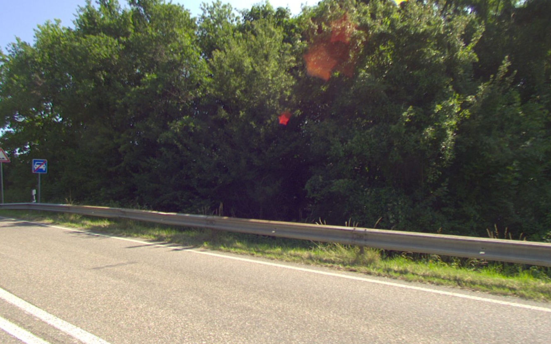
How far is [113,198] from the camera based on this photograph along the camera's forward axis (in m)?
19.4

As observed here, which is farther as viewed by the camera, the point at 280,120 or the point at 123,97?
the point at 123,97

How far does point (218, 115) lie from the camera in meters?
16.4

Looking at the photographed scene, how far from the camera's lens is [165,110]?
19686 millimetres

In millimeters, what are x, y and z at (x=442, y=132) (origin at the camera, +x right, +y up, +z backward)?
(4493, 1026, -11686)

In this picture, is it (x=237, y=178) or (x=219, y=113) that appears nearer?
(x=237, y=178)

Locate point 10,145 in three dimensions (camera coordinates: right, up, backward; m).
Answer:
(-21.42, 2.06, -31.78)

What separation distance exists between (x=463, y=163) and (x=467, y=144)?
212 centimetres

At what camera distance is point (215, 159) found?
15289 mm

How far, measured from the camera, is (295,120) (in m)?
16.7

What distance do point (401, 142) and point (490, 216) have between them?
3.57 meters

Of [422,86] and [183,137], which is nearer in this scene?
[422,86]

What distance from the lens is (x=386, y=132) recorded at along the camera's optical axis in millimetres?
12842

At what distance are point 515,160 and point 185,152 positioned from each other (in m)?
11.2

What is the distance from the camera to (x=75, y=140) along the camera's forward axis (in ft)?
86.1

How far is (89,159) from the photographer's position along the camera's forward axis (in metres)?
20.8

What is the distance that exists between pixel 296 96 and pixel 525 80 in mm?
9997

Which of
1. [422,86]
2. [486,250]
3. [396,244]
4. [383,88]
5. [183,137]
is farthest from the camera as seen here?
[183,137]

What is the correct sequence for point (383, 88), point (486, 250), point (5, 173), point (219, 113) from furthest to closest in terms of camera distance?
point (5, 173), point (219, 113), point (383, 88), point (486, 250)

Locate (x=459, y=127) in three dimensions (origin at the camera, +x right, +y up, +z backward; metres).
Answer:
(5.37, 1.28, -12.72)

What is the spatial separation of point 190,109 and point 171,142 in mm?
1823

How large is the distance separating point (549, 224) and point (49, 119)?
1251 inches

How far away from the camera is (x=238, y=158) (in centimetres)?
1563
